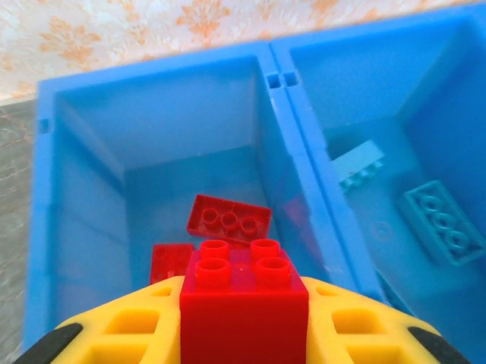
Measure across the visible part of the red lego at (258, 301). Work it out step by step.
Physical size ≈ 2.8 cm
Endpoints: (180, 301), (307, 301)
Size in pixels = 307 − 180 = 127 px
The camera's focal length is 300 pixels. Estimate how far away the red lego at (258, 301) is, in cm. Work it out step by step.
Distance from the camera = focal length × physical size ÷ size in pixels = 300 × 2.8 ÷ 127 = 6.6 cm
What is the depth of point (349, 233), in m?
0.15
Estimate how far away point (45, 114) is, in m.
0.18
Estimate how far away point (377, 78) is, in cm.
24.3
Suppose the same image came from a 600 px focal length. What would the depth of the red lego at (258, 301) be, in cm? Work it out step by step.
Distance from the camera = focal length × physical size ÷ size in pixels = 600 × 2.8 ÷ 127 = 13.2 cm
